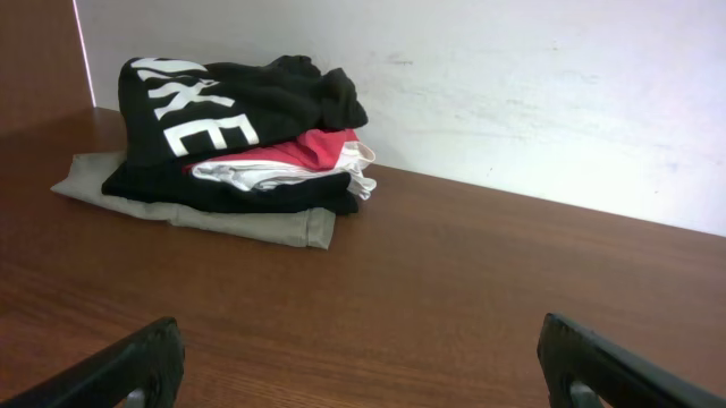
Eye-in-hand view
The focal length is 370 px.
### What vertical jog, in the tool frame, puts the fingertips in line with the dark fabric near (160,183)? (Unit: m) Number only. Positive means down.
0.076

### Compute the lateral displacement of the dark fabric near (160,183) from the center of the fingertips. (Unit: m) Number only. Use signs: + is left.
0.213

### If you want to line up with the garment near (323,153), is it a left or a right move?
left

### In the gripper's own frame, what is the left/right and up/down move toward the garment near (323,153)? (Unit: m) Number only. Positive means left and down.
0.045, 0.058

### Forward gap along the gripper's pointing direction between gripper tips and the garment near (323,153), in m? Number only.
0.326

